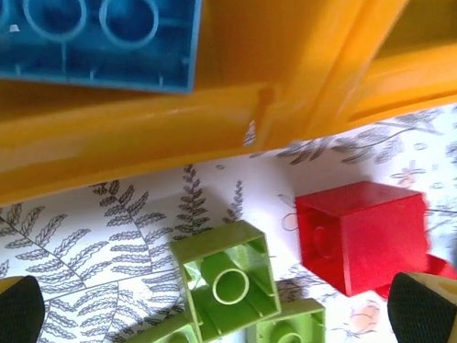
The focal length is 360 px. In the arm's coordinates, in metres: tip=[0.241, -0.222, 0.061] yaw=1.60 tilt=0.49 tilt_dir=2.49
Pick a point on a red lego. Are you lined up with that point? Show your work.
Red lego: at (362, 234)
Spot straight below the gripper: (187, 257)
Error right in the image ≈ 0.062 m
Error up in the image ≈ 0.004 m
Image right, in the arm's axes = (cos(yaw), sin(yaw)) = (cos(1.60), sin(1.60)) = (-0.029, 1.000)
Image up, in the arm's axes = (-sin(yaw), cos(yaw)) = (-1.000, -0.029)
Move = error right × image right + error up × image up = 0.062 × (-0.029, 1.000) + 0.004 × (-1.000, -0.029) = (-0.006, 0.062) m
New position = tip + move = (0.241, -0.222) + (-0.006, 0.062) = (0.235, -0.160) m
Distance to move = √((-0.006)² + 0.062²) = 0.062 m
Lined up (within 0.02 m)? 0.062 ≥ 0.02, so no
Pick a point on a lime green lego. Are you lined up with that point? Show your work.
Lime green lego: at (224, 261)
Spot straight below the gripper: (187, 257)
Error right in the image ≈ 0.014 m
Error up in the image ≈ -0.003 m
Image right, in the arm's axes = (cos(yaw), sin(yaw)) = (cos(1.60), sin(1.60)) = (-0.029, 1.000)
Image up, in the arm's axes = (-sin(yaw), cos(yaw)) = (-1.000, -0.029)
Move = error right × image right + error up × image up = 0.014 × (-0.029, 1.000) + (-0.003) × (-1.000, -0.029) = (0.003, 0.014) m
New position = tip + move = (0.241, -0.222) + (0.003, 0.014) = (0.244, -0.208) m
Distance to move = √(0.003² + 0.014²) = 0.014 m
Lined up (within 0.02 m)? 0.014 < 0.02, so yes
